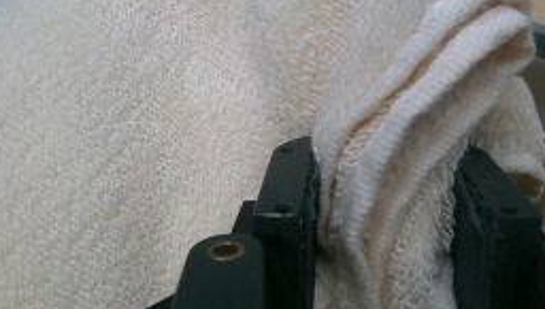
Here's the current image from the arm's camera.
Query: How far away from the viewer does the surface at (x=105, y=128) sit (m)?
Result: ~0.125 m.
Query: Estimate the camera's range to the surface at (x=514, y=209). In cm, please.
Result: ~7.1 cm.
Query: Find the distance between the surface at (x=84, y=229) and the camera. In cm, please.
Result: ~11.7 cm.
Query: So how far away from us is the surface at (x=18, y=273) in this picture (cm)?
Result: ~11.8 cm.
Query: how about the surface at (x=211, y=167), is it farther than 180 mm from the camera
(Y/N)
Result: N.
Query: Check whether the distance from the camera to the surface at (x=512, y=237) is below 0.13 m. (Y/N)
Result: Y.
